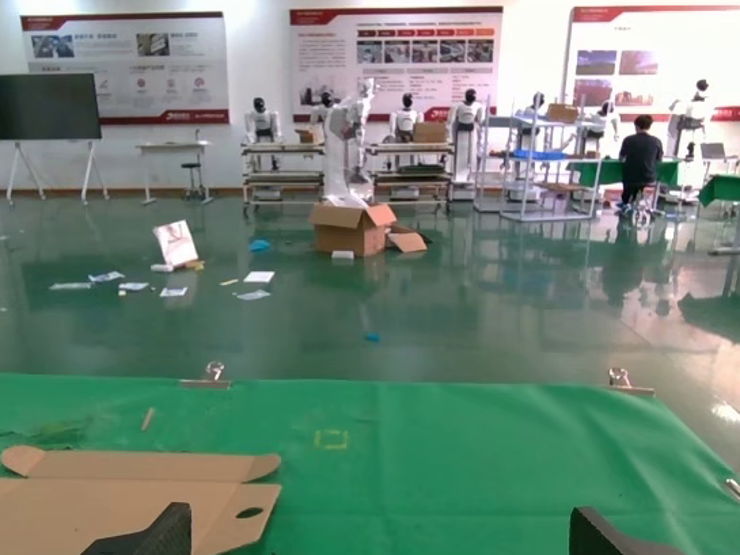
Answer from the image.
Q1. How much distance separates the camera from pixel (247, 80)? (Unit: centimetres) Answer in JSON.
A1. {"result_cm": 706.5}

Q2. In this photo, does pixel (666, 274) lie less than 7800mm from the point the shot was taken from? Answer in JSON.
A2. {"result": true}

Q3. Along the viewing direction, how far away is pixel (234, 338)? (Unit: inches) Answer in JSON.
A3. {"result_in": 113.1}

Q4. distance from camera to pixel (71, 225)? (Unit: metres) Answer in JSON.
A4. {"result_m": 5.463}

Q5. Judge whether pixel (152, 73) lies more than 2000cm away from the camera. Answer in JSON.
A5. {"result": false}

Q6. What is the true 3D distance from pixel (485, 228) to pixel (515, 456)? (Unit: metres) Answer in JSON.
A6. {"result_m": 5.422}

